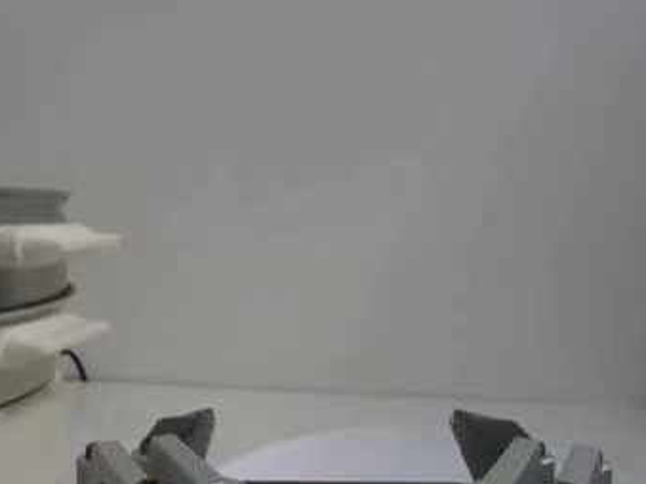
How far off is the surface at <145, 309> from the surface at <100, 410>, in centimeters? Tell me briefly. roughly 13.8 centimetres
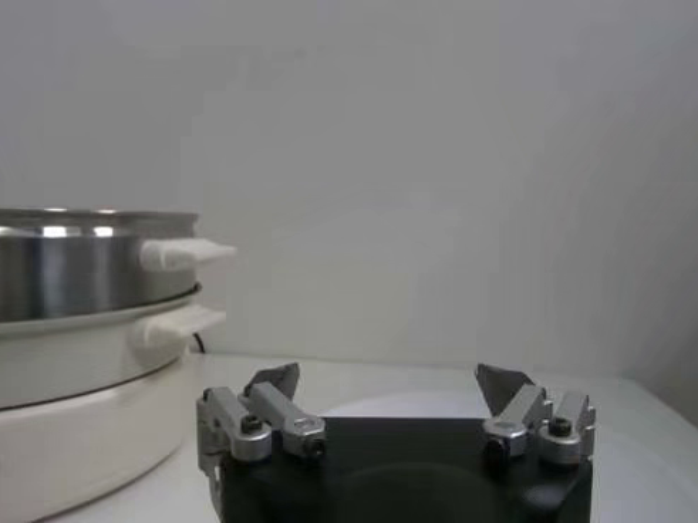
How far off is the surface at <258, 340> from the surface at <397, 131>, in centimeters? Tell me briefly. roughly 39.1 centimetres
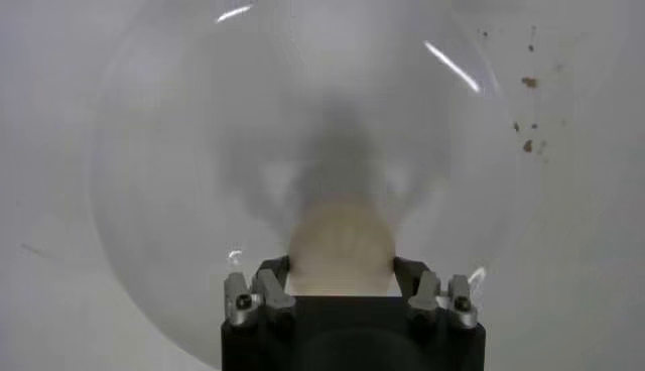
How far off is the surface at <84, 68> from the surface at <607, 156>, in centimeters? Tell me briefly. roughly 44.6 centimetres
